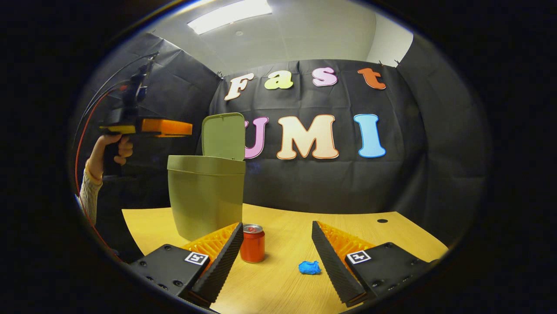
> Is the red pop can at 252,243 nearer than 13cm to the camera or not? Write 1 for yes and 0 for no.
0
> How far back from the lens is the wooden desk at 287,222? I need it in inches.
21.9
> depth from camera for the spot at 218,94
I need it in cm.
118.5
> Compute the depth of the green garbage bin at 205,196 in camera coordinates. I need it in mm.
282
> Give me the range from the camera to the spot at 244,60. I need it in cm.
135.4
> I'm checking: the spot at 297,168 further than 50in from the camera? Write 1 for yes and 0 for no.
0
